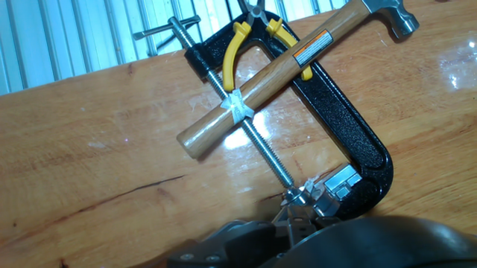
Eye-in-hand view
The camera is 448 millimetres above the tabletop.
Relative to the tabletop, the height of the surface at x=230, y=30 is 22 millimetres.
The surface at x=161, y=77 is 0 millimetres above the tabletop.
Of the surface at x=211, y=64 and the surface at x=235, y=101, the surface at x=235, y=101 is higher.
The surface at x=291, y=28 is 0 millimetres above the tabletop.
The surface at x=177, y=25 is 25 millimetres above the tabletop.
